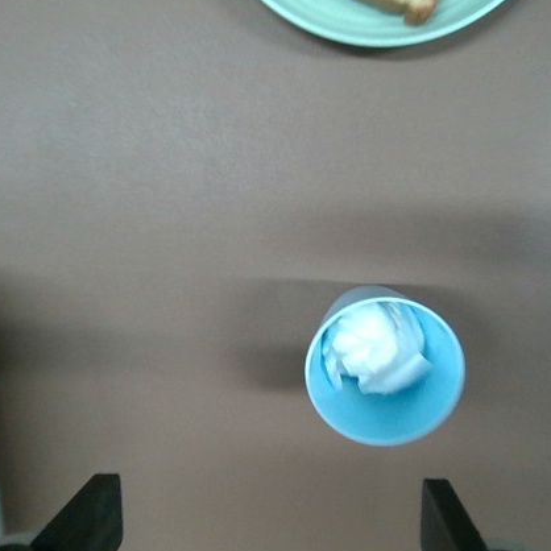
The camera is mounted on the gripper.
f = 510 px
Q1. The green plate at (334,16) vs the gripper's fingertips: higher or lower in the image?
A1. Higher

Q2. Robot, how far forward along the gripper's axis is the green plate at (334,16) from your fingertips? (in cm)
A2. Around 12.8 cm

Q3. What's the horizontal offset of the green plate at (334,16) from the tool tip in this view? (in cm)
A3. Right 2.6 cm

